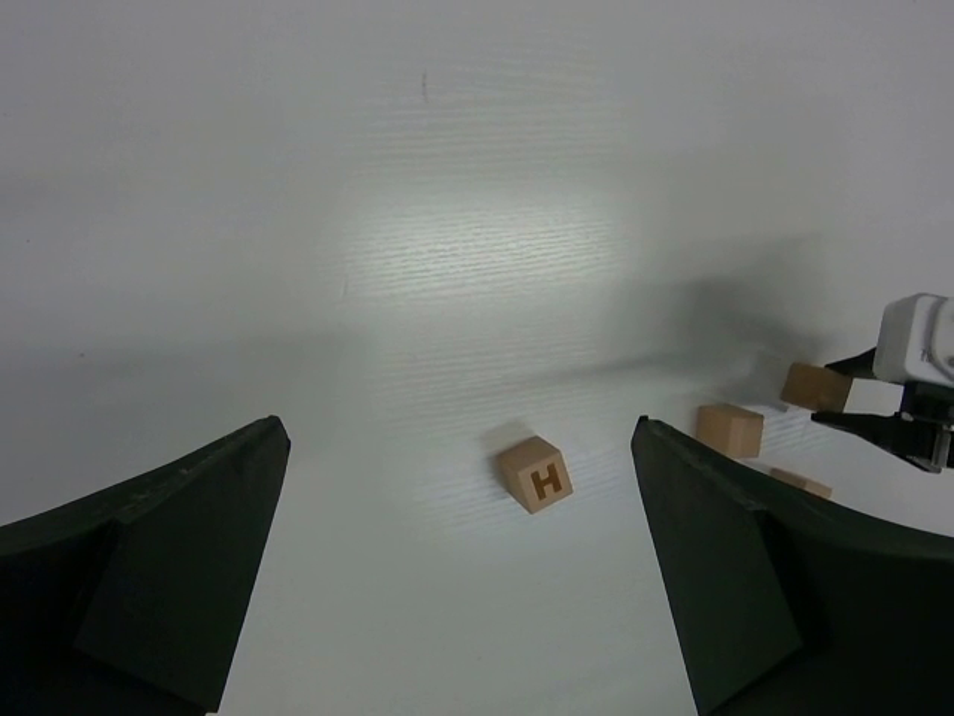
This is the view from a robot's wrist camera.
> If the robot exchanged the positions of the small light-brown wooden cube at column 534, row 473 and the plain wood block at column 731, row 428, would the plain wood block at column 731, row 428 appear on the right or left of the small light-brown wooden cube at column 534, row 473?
Left
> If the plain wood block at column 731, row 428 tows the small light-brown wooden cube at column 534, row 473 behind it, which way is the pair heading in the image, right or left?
Right
